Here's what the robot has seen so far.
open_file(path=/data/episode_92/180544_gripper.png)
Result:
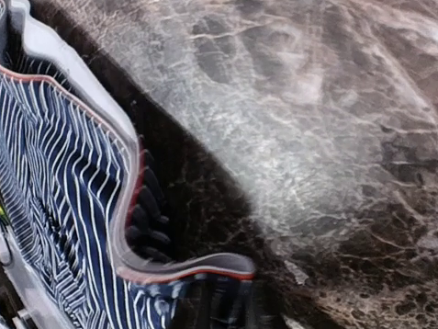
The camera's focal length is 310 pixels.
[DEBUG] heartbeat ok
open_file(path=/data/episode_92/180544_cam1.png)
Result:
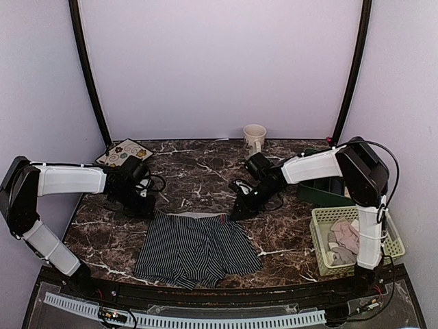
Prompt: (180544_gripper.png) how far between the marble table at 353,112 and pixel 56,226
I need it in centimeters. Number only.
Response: 19.9

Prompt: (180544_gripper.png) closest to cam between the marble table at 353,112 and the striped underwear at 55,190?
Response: marble table

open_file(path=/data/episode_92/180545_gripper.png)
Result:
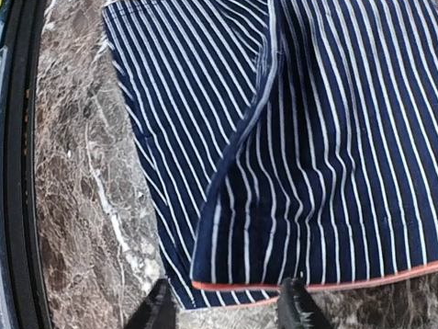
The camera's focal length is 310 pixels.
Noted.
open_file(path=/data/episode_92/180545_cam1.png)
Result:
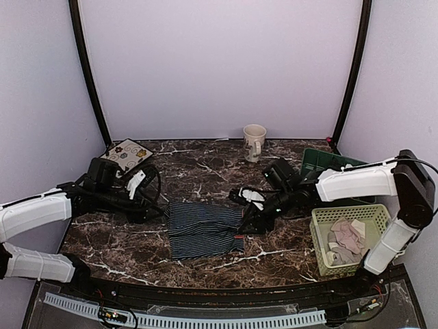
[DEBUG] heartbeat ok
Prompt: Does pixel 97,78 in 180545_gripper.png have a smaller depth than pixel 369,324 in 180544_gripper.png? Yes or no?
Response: no

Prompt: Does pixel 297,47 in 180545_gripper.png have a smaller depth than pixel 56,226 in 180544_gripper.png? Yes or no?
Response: yes

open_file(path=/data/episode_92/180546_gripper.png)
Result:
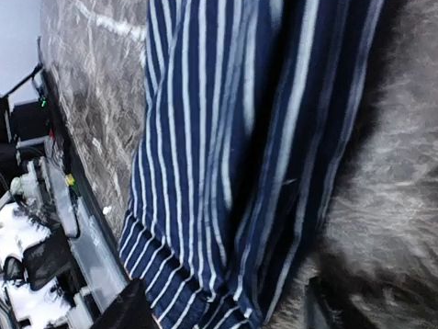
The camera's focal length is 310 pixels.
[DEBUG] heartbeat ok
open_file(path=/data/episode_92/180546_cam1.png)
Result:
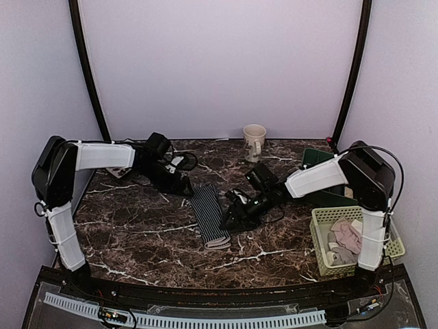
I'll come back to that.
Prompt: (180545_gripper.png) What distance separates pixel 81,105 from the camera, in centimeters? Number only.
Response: 21.6

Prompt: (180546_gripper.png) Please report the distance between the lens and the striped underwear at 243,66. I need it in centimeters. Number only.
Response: 7.1

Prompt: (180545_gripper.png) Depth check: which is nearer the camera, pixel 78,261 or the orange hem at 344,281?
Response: orange hem at 344,281

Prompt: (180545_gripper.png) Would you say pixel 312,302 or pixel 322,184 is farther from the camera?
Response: pixel 322,184

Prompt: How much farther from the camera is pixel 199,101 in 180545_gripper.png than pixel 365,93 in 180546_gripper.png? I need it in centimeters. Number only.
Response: 11.3

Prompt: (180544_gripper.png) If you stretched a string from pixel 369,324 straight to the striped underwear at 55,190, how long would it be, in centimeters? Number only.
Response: 17.4

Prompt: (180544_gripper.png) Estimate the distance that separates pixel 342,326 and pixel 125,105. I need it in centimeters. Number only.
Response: 10.6

